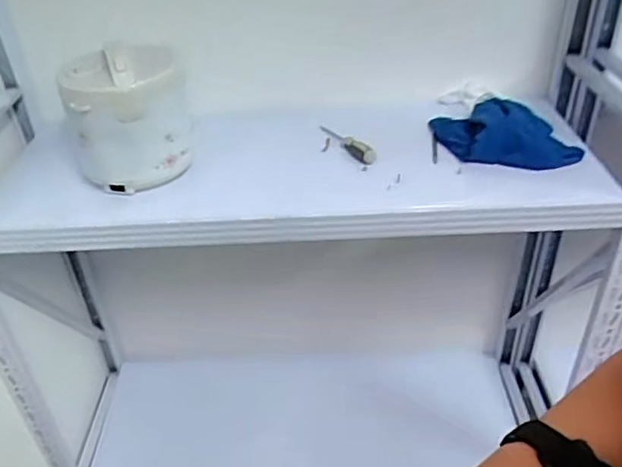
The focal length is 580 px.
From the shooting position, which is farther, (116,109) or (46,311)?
(46,311)

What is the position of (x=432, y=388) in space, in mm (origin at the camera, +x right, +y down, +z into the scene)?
(355, 453, 1722)

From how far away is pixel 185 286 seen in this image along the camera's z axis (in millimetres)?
1853

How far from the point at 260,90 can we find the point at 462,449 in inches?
48.05

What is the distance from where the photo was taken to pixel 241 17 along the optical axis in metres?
0.959

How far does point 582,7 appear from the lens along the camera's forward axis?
111.8cm

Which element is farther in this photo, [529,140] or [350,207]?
[350,207]

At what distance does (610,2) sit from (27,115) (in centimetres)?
124.6

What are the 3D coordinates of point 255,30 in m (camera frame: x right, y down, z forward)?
(-0.098, -0.359, 1.021)

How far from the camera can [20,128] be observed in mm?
1338

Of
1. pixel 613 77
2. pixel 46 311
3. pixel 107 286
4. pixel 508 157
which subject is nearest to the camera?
pixel 508 157

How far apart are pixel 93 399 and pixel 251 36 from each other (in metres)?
1.161

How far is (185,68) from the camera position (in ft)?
4.022

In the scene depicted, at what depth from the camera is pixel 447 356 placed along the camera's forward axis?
170.6cm

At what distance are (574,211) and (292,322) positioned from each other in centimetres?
131.6

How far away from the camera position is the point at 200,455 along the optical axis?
5.766ft

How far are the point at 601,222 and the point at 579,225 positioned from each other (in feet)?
0.107

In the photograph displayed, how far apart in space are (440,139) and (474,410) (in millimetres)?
990

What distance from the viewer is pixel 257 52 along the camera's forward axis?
1.141 m

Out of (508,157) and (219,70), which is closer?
(508,157)

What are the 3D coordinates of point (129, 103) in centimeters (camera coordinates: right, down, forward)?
(-30.2, -21.7, 95.0)

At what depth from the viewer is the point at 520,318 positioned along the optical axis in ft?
5.308

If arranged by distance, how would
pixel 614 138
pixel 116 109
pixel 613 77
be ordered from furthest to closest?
1. pixel 614 138
2. pixel 613 77
3. pixel 116 109
